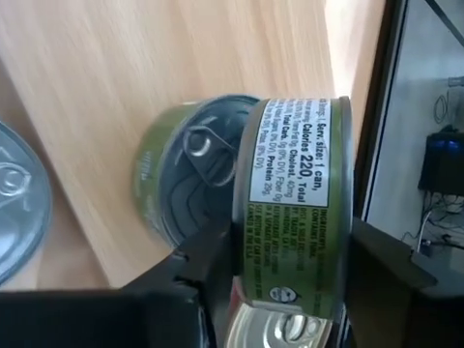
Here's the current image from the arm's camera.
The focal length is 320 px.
Q1. Estimate the actual length of the green-labelled tin near x=292, y=194.
A1. 6.9 centimetres

Q2. Width of the green-labelled tin near x=292, y=194 greater than 6.3 centimetres?
A2. no

Q3. depth from camera for the green-labelled tin near x=292, y=194
A3. 8.9 centimetres

